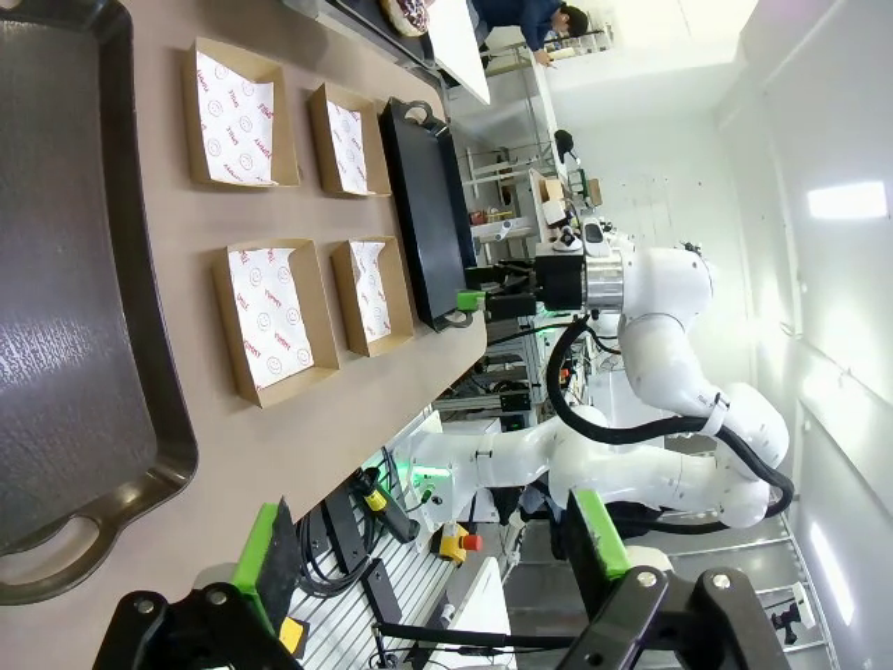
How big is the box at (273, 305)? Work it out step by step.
Actual span: about 15.5 cm
Edge pixels: (260, 240), (292, 395)
Span in pixels = sqrt((292 - 260)^2 + (395 - 240)^2) = 158 px
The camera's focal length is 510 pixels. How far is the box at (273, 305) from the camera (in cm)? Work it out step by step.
Distance from the camera = focal length * actual span / span in pixels = 510 * 15.5 / 158 = 50.0 cm
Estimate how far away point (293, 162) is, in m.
0.486
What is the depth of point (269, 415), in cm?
46.0
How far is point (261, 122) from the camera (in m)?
0.474
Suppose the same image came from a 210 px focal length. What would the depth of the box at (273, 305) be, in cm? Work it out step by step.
Distance from the camera = focal length * actual span / span in pixels = 210 * 15.5 / 158 = 20.6 cm
